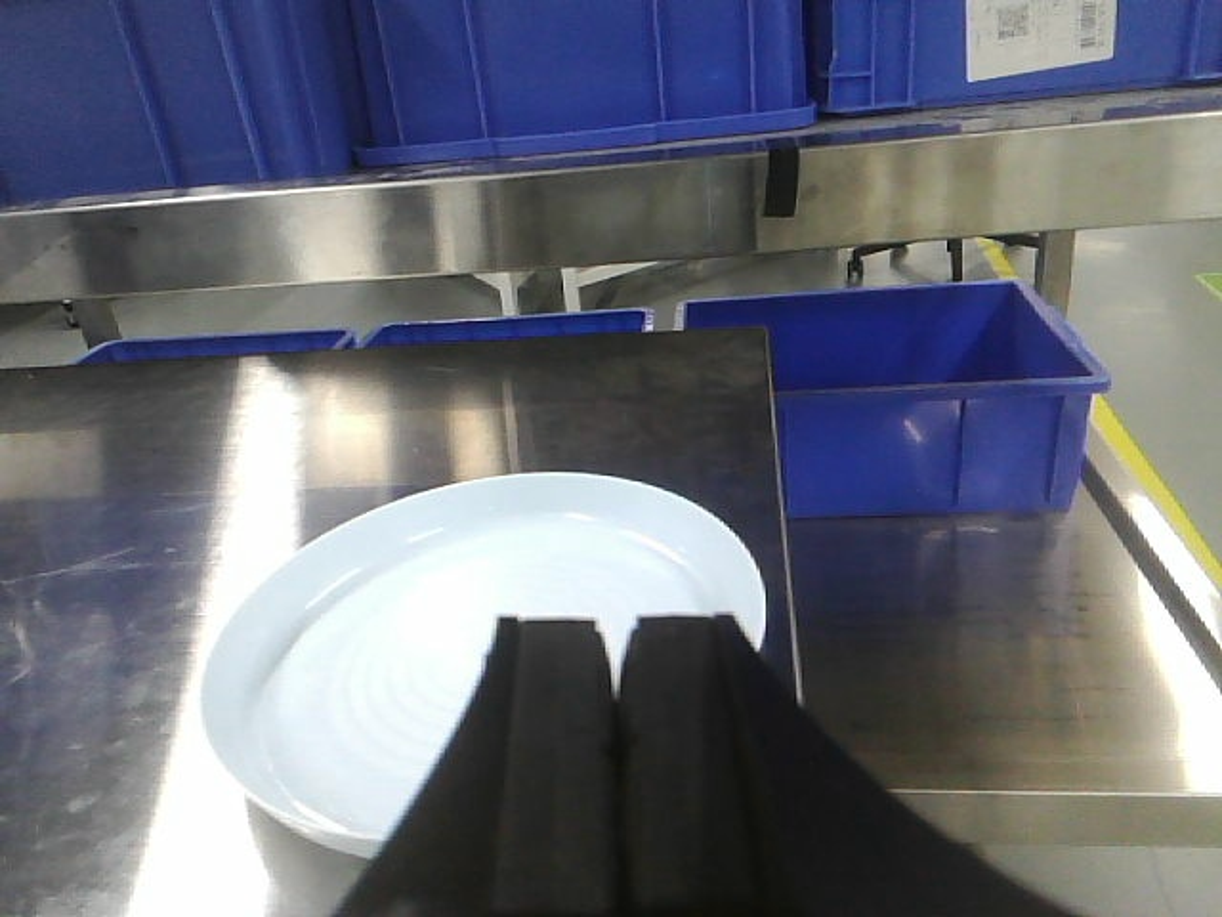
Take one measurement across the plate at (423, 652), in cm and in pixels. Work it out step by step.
True size ≈ 18.0 cm
Edge pixels: (223, 761), (695, 506)
Size in pixels = √((695 - 223)² + (761 - 506)²) = 536 px
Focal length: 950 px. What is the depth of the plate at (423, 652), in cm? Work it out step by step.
Distance = focal length × true size / size in pixels = 950 × 18.0 / 536 = 31.9 cm
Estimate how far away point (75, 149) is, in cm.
68.2
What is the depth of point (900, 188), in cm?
54.6
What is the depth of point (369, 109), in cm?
76.8
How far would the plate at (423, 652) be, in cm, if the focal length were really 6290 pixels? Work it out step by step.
Distance = focal length × true size / size in pixels = 6290 × 18.0 / 536 = 211.2 cm
